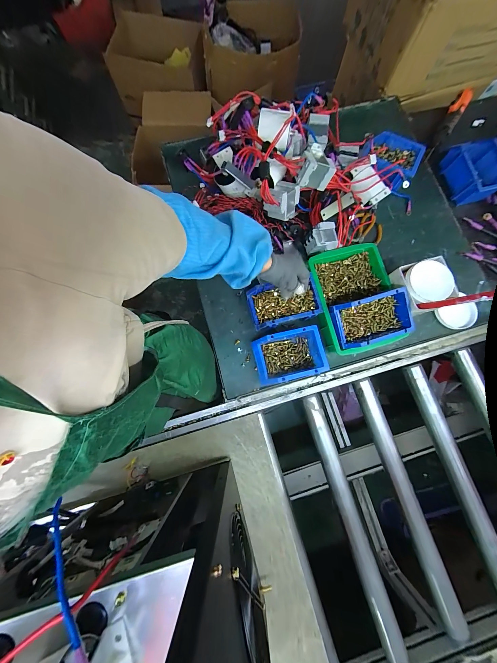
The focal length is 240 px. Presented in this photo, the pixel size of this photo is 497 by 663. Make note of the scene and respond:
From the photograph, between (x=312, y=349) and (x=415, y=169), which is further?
(x=415, y=169)

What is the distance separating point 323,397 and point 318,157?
0.71 meters

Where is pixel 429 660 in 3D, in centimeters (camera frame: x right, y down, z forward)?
(38.2, 69.2, 50.3)

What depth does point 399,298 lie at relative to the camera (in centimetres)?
53.7

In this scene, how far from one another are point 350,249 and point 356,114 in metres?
0.57

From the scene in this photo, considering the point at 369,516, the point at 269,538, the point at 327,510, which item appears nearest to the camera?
the point at 269,538

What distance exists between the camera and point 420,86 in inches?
32.98

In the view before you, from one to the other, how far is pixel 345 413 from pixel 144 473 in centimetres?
86.9

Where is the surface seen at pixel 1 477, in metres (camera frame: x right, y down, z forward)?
(-0.178, 0.105, 0.172)

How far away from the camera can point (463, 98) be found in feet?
2.40

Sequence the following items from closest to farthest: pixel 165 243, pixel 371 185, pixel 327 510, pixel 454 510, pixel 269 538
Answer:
pixel 165 243, pixel 269 538, pixel 371 185, pixel 454 510, pixel 327 510

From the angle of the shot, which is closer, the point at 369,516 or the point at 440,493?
the point at 369,516

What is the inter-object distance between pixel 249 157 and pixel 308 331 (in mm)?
427

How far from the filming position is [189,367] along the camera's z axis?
0.47 metres

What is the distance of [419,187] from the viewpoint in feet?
2.36

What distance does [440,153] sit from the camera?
0.73 meters

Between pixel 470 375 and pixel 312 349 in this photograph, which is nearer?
pixel 312 349

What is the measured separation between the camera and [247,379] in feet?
1.92

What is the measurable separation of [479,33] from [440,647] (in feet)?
5.34

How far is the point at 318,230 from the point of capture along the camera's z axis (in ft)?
1.95

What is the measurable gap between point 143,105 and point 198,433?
1.73 m

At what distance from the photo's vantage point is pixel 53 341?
159 mm

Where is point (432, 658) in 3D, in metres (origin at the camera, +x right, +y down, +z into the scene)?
(0.389, 0.692, 0.506)
